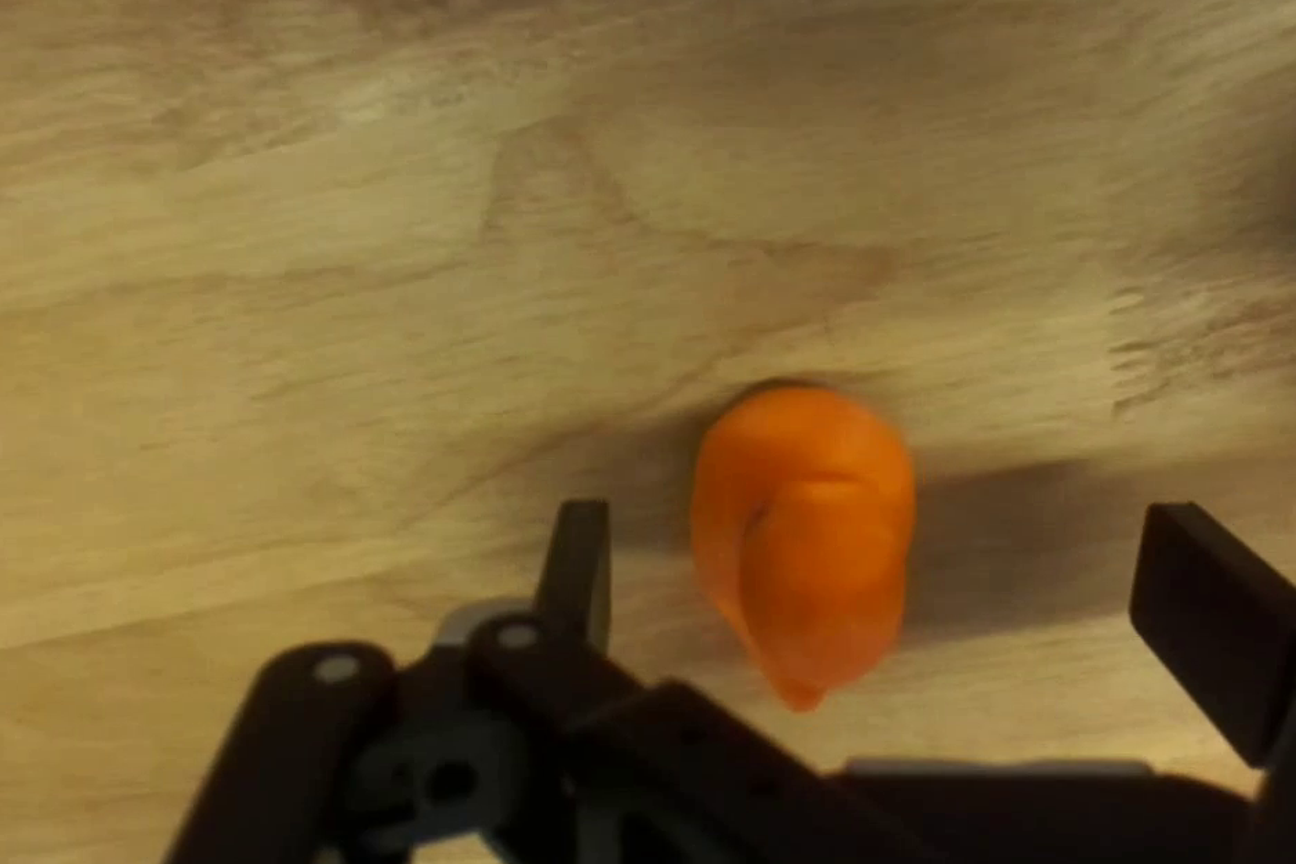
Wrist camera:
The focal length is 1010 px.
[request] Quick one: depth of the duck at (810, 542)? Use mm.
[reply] Approximately 141 mm.
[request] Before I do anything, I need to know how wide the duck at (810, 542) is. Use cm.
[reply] Approximately 3.3 cm.
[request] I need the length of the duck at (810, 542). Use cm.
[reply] Approximately 4.9 cm.
